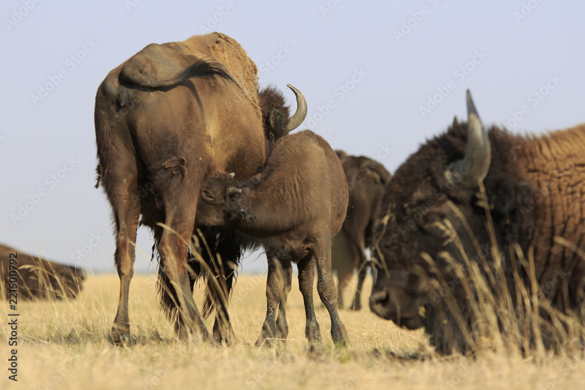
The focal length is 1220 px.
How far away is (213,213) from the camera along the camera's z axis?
1334cm

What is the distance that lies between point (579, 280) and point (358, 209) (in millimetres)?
19321

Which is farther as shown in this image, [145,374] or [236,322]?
[236,322]

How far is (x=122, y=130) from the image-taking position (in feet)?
40.5

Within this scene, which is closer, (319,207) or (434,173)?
(434,173)

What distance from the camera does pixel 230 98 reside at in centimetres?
1405

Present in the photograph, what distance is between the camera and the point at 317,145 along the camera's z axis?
15242 millimetres

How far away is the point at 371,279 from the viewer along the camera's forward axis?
1510 inches

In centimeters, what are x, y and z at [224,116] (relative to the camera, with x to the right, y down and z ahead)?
(-76, -88, 1368)

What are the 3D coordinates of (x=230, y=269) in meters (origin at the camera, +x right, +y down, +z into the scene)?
(-0.84, 1.01, 16.56)

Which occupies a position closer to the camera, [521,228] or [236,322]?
[521,228]

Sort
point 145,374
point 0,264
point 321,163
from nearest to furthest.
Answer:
point 145,374, point 321,163, point 0,264

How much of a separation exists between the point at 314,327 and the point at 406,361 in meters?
5.39

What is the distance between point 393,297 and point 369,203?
18981 millimetres

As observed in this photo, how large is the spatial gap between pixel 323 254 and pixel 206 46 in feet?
11.2

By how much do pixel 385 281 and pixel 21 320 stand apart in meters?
9.45

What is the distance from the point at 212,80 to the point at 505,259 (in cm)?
559

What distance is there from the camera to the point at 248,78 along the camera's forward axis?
16.2 metres

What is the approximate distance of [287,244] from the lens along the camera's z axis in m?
13.8

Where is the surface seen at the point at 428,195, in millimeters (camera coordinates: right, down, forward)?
(987, 4, 8867)

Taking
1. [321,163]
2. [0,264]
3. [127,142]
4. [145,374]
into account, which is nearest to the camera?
[145,374]

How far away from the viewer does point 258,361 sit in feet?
29.5

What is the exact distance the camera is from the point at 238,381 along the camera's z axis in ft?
23.5
